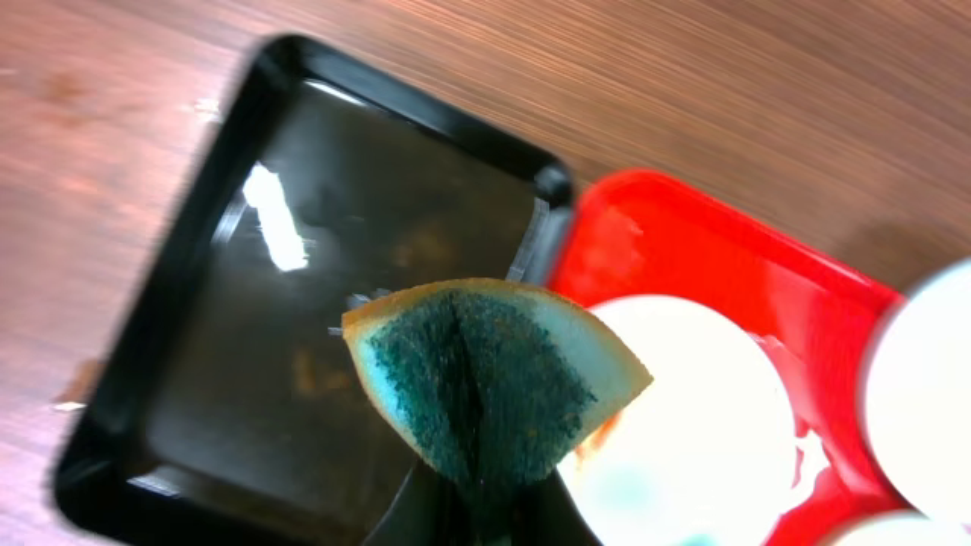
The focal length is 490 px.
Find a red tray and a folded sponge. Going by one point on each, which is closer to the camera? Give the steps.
Red tray: pixel (666, 241), depth ≈ 31.9 cm
Folded sponge: pixel (486, 372), depth ≈ 7.0 cm
Depths: 7.0 < 31.9
Answer: folded sponge
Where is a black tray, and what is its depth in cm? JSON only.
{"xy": [289, 273], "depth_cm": 28.8}
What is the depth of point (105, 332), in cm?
27.6
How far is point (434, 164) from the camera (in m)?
0.299
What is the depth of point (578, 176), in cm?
31.4
